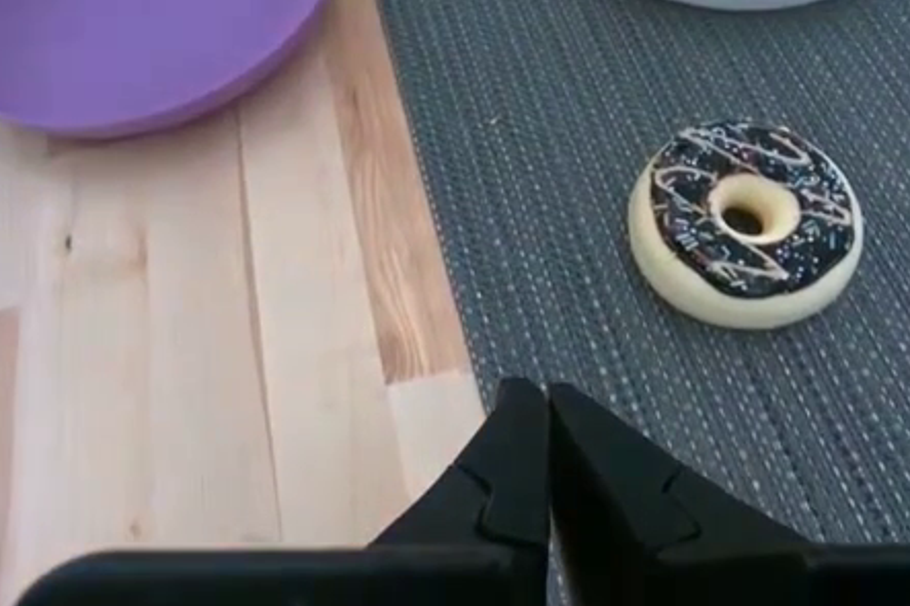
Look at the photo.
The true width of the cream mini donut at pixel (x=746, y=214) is 0.080m.
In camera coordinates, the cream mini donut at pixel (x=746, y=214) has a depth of 0.250m.
